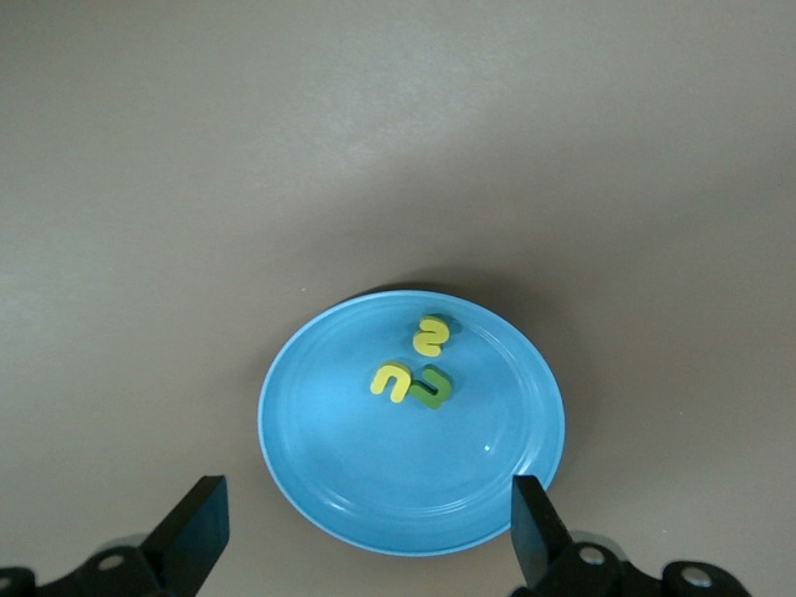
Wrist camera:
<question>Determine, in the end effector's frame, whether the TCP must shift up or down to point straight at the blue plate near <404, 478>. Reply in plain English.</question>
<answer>In the gripper's own frame, the vertical direction toward the blue plate near <404, 478> is down.</answer>
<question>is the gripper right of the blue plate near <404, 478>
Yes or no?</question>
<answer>no</answer>
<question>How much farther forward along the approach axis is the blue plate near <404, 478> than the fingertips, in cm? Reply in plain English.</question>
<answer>Only counting the approach direction, the blue plate near <404, 478> is forward of the fingertip plane by 17.0 centimeters.</answer>
